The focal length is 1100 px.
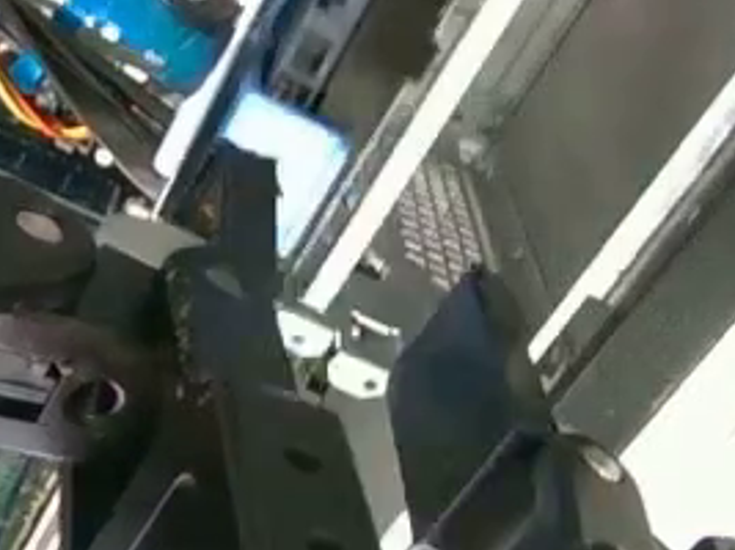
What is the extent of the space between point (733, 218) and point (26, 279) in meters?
0.133

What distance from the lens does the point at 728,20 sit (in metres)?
0.246

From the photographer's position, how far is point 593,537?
107 millimetres

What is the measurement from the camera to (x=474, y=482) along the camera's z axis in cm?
13.3

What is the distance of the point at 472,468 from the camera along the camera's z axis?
0.134m

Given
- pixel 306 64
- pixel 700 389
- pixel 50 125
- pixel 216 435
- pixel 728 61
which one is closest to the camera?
pixel 216 435

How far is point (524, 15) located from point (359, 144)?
163mm

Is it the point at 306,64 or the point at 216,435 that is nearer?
the point at 216,435

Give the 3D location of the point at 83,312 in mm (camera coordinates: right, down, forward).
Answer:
(-29, 4, 111)

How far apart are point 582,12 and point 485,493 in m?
0.245

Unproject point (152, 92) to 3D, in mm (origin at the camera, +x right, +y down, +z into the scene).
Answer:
(-57, -48, 289)

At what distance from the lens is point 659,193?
0.649 ft

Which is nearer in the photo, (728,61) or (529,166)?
(728,61)

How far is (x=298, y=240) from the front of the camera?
21.1 cm

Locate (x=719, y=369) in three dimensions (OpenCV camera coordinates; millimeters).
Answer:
(133, 36, 425)

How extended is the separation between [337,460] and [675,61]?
0.202 meters

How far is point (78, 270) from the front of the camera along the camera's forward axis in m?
0.107

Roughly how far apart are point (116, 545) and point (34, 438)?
1.3 centimetres

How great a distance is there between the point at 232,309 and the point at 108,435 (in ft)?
0.059

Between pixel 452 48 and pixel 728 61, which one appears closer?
pixel 452 48

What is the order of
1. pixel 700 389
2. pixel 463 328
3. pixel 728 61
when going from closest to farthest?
1. pixel 463 328
2. pixel 728 61
3. pixel 700 389

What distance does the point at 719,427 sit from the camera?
1.436 ft

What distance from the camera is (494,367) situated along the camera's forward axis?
13.8 cm
